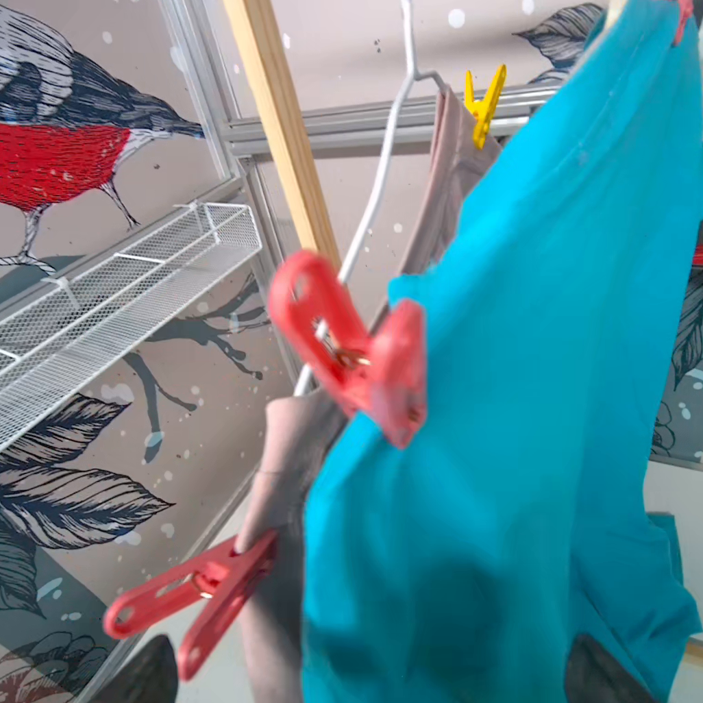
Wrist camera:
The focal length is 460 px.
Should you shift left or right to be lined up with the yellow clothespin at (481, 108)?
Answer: Right.
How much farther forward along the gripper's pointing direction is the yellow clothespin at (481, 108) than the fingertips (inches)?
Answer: 11.6 inches.
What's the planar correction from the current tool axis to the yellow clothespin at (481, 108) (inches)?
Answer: Right by 2.9 inches / up by 4.3 inches.
